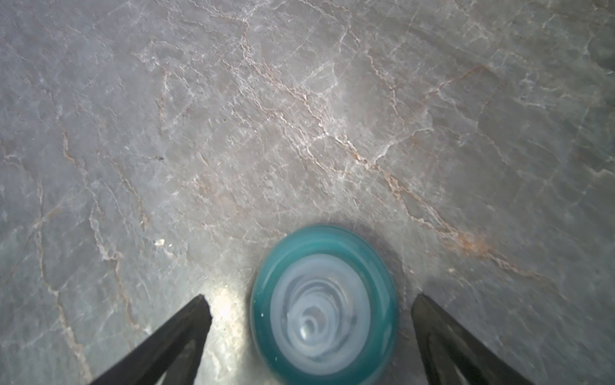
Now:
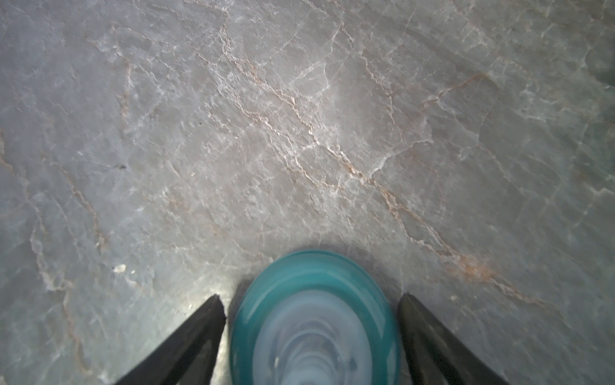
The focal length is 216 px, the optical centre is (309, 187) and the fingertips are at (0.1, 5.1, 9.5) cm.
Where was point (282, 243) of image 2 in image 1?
[296, 221]
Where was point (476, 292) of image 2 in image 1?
[473, 265]
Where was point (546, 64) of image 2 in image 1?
[547, 54]
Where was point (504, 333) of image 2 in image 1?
[499, 302]
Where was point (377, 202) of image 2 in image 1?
[380, 185]
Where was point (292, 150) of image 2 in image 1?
[304, 141]
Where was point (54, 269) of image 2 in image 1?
[108, 242]
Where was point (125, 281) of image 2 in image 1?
[164, 253]
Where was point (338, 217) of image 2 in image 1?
[345, 198]
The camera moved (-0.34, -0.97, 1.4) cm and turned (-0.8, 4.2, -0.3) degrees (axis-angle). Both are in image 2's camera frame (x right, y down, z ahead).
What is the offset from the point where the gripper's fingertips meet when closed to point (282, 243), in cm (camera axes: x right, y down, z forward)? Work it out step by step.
Same point in image 1: (296, 221)
Lens distortion: small
Without the rotation = (296, 221) rotated by (0.8, -4.2, 0.3) degrees = (280, 218)
Parallax in y = 218 - 243 = -25 px
Pixels from centre = 218 - 187 = 31 px
Depth = (focal length · move down - pixels from centre · move ahead) / parallax = (216 · (-0.97) - 31 · 1.4) / (-25) = (-209.52 - 43.4) / (-25) = -252.92 / (-25) = 10.1 cm
Right of the camera = (x - centre x) · depth / focal length = (282 - 309) · 10.1 / 216 = -1.3 cm
Down from the camera = (y - centre y) · depth / focal length = (243 - 187) · 10.1 / 216 = 2.6 cm
From the fingertips = (right, down, depth) - fingertips = (-1.3, 2.6, 10.1) - (0.1, 5.1, 9.5) = (-1.4, -2.5, 0.6) cm
If I closed now, would that point be between the fingertips? no
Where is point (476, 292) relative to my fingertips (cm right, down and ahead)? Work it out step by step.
Same point in image 1: (473, 265)
Lens distortion: small
Without the rotation = (473, 265) rotated by (0.8, -4.2, 0.3) degrees = (448, 259)
Parallax in y = 259 - 292 = -33 px
Pixels from centre = 259 - 187 = 72 px
Depth = (focal length · move down - pixels from centre · move ahead) / parallax = (216 · (-0.97) - 72 · 1.4) / (-33) = (-209.52 - 100.8) / (-33) = -310.32 / (-33) = 9.4 cm
Right of the camera ≈ 7.3 cm
Down from the camera ≈ 4.3 cm
From the fingertips = (right, down, depth) - fingertips = (7.3, 4.3, 9.4) - (0.1, 5.1, 9.5) = (7.2, -0.8, -0.1) cm
If I closed now, would that point be between the fingertips? no
